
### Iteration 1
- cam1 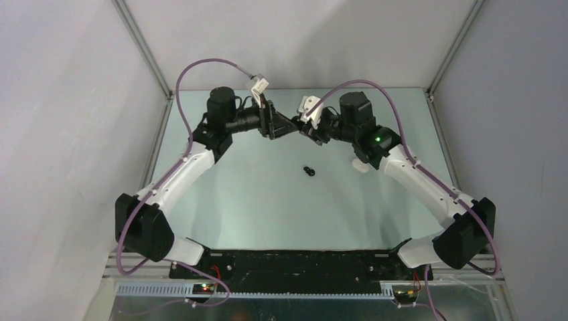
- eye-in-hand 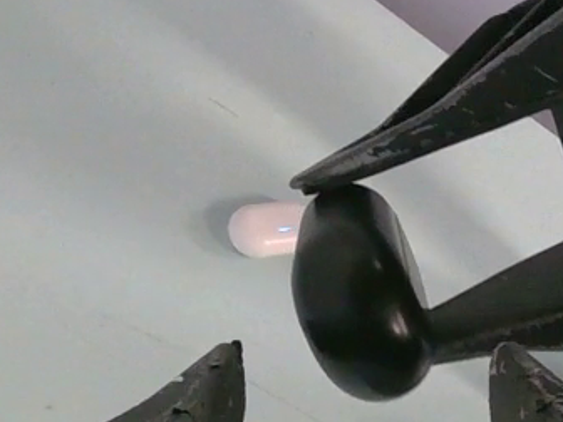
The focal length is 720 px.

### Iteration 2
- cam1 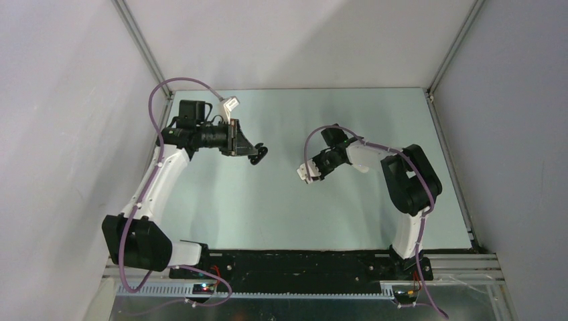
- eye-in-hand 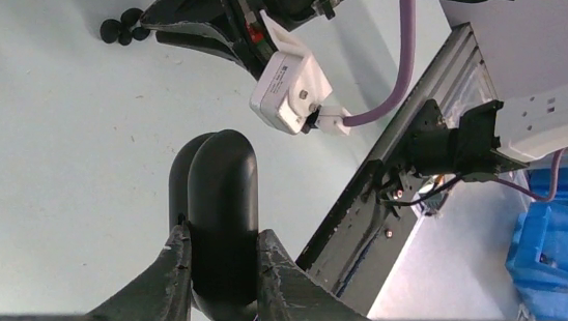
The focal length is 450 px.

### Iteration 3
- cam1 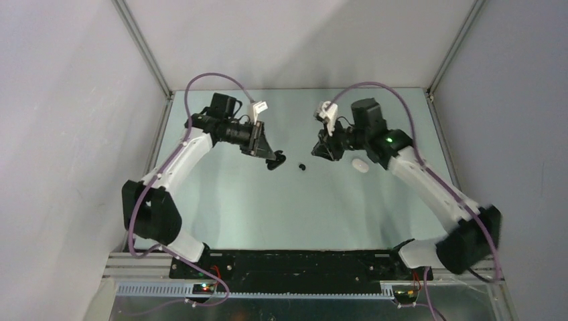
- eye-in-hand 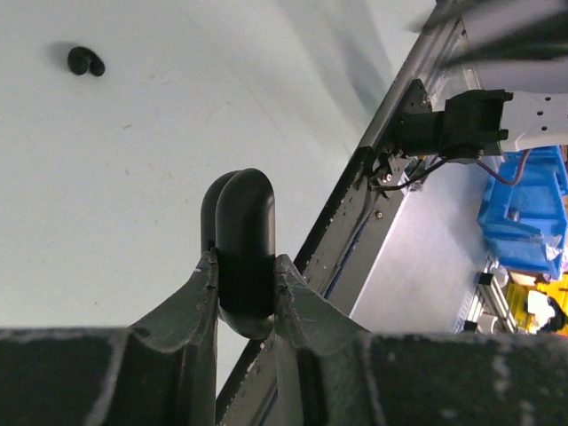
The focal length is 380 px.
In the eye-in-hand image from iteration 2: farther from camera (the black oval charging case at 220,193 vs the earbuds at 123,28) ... the earbuds
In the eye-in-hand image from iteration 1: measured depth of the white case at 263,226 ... 20 inches
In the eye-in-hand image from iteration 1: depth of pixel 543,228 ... 26 inches
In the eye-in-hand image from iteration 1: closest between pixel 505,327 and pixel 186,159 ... pixel 505,327
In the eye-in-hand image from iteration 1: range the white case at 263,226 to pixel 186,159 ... 3 inches
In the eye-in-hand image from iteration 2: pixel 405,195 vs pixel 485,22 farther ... pixel 485,22
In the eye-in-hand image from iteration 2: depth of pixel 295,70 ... 11 inches
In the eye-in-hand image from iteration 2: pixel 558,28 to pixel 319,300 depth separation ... 27 inches
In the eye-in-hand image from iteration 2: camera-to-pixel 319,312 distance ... 3 inches
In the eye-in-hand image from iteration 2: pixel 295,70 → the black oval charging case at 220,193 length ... 7 inches
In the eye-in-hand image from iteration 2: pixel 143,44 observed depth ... 15 inches
